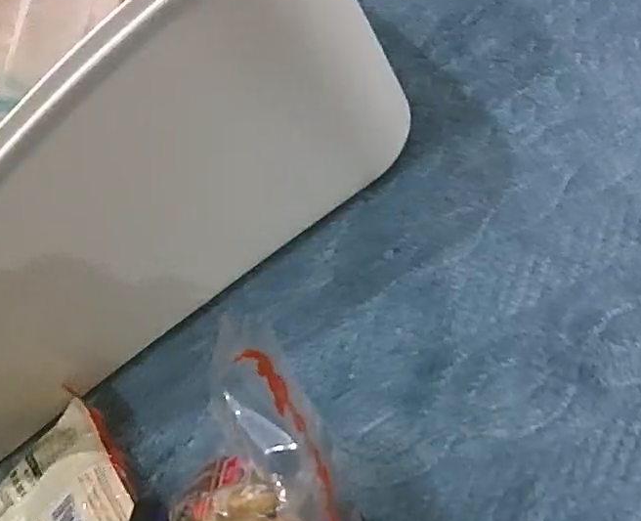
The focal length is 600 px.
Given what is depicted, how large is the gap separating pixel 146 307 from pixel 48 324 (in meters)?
0.028

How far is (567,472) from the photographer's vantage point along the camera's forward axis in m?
0.109

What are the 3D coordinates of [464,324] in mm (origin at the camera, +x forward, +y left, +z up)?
(136, -34, -14)

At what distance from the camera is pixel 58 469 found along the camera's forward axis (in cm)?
15.4

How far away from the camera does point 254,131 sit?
0.435ft

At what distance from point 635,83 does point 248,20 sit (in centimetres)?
10.3

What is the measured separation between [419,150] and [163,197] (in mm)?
73

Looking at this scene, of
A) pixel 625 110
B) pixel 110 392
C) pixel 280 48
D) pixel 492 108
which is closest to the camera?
pixel 280 48

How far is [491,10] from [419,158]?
0.063 metres

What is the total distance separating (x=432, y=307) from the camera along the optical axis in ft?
0.466

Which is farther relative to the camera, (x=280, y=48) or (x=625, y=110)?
(x=625, y=110)

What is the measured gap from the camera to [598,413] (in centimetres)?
11.2

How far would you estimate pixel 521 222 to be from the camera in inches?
5.53

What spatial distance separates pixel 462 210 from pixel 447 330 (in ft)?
0.107

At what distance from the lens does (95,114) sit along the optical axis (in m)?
0.111

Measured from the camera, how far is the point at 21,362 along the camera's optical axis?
156mm

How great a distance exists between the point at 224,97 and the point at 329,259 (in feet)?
0.190

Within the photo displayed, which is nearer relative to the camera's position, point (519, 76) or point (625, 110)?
point (625, 110)

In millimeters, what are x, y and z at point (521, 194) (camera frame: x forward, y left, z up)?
(144, -50, 18)

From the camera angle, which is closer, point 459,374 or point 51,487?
point 459,374

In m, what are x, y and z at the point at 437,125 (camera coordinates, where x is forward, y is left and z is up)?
(0.167, -0.034, 0.039)

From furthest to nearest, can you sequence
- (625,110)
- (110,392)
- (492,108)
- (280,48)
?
1. (110,392)
2. (492,108)
3. (625,110)
4. (280,48)

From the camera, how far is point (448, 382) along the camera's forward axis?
13.1 centimetres
